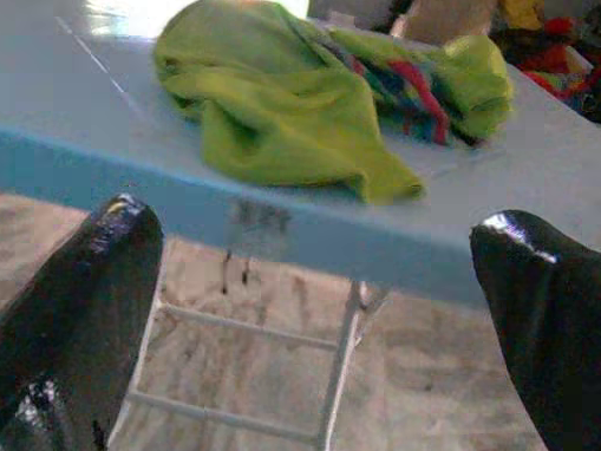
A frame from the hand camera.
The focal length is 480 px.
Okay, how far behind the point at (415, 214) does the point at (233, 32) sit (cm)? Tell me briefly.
The point at (233, 32) is 9.3 cm farther back.

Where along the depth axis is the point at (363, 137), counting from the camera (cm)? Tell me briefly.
Roughly 27.4 cm from the viewpoint.

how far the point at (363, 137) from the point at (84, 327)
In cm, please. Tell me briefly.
roughly 22.9 cm

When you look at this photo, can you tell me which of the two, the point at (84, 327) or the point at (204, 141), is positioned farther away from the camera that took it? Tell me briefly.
I'd go with the point at (204, 141).

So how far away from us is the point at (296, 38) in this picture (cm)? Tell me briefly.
The point at (296, 38) sits about 35.9 cm away.

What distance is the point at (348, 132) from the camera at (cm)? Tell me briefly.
It's 27.6 cm away.

